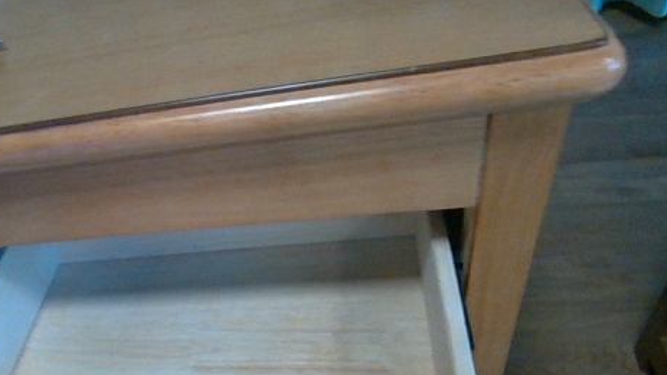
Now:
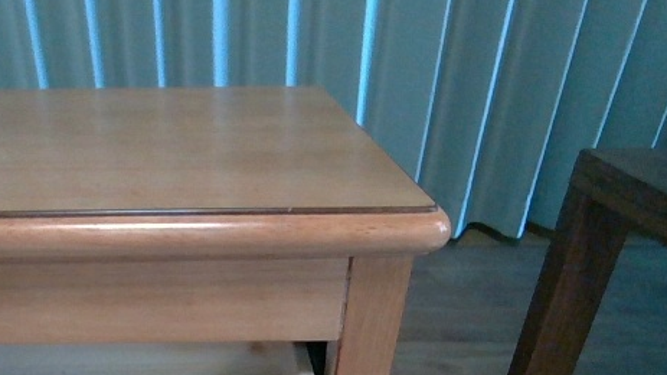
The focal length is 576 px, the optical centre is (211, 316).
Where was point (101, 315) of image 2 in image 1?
[218, 201]
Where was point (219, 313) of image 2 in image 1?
[339, 189]
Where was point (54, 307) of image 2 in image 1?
[172, 198]
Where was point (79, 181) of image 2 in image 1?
[182, 59]
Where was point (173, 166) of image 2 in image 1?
[282, 22]
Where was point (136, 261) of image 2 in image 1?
[246, 146]
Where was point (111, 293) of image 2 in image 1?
[225, 179]
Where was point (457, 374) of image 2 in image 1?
[644, 197]
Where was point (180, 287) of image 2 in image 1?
[295, 167]
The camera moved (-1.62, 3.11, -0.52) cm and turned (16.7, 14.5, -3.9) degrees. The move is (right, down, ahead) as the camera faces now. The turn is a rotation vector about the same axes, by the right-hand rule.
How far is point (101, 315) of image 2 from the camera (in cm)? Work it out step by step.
Match in image 1: (218, 201)
Lens distortion: small
Without the rotation = (218, 201) rotated by (-16.7, -14.5, 3.9) degrees = (72, 366)
Disparity in y = 366 - 315 = 51 px
Pixels from centre = 366 - 316 = 50 px
Depth = (focal length * move down - pixels from centre * move ahead) / disparity = (576 * 3.11 - 50 * (-0.52)) / 51 = (1791.36 - (-26)) / 51 = 1817.36 / 51 = 35.6 cm
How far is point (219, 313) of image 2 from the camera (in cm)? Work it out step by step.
Match in image 1: (339, 189)
Lens distortion: small
Without the rotation = (339, 189) rotated by (-16.7, -14.5, 3.9) degrees = (192, 364)
Disparity in y = 364 - 313 = 51 px
Pixels from centre = 364 - 316 = 48 px
Depth = (focal length * move down - pixels from centre * move ahead) / disparity = (576 * 3.11 - 48 * (-0.52)) / 51 = (1791.36 - (-24.96)) / 51 = 1816.32 / 51 = 35.6 cm
